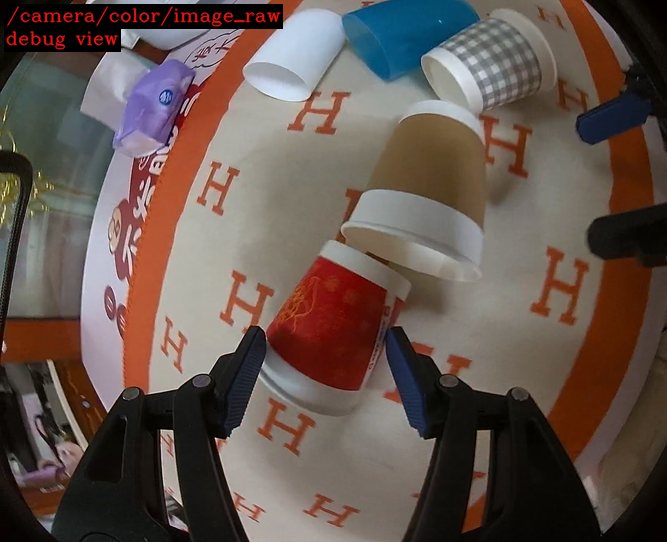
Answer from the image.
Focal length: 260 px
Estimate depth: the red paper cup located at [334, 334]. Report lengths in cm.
about 11.5 centimetres
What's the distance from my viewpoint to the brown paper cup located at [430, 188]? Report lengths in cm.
about 10.0 centimetres
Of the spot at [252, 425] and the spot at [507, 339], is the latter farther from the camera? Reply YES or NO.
NO
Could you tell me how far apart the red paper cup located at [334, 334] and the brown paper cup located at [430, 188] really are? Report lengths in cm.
about 7.8 centimetres
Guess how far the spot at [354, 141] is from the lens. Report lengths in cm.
about 18.2 centimetres
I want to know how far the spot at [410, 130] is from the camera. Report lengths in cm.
about 11.4 centimetres
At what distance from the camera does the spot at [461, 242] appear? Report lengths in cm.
about 9.6 centimetres
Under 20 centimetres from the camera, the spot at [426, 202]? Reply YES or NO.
YES
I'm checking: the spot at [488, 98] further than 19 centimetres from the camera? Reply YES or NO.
NO
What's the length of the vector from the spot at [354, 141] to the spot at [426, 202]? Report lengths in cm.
about 11.0 centimetres
